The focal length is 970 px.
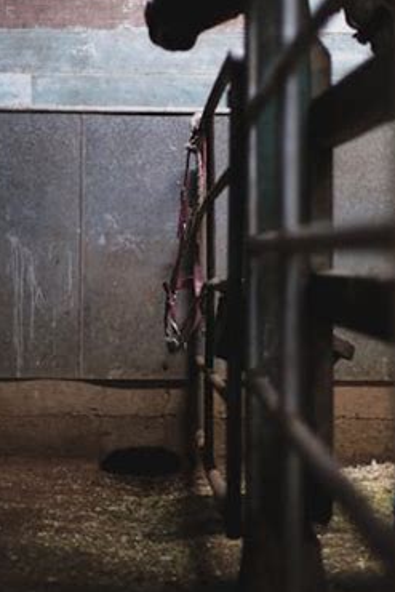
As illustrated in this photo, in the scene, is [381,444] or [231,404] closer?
[231,404]

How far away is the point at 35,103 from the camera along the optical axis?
4280mm

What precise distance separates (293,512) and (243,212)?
1.02 metres

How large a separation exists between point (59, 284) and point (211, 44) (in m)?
1.28

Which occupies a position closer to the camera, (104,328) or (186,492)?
(186,492)

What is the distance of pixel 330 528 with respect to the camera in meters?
3.08

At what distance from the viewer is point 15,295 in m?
4.30

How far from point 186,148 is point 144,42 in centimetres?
68

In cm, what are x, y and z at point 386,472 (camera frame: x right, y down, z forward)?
(76, 71, 400)

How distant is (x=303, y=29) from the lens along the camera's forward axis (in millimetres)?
1348

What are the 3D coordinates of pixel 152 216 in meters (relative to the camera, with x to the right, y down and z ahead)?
(-0.20, -0.35, 4.33)

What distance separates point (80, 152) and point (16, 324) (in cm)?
81

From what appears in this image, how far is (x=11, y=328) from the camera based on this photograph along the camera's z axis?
430cm

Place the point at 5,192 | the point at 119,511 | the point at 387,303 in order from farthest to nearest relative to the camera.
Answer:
the point at 5,192 > the point at 119,511 > the point at 387,303

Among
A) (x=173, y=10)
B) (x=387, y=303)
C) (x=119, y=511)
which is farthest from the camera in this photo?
(x=119, y=511)

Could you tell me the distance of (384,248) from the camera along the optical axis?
992 mm

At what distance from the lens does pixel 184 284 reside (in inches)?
139

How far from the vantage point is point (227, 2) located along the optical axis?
269 centimetres

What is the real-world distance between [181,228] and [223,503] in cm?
143

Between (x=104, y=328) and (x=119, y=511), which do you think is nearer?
(x=119, y=511)

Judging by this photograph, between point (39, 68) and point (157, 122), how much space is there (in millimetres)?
587

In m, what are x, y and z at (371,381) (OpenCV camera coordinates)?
(0.76, 0.37, 4.31)

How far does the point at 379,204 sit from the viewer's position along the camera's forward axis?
14.0 ft
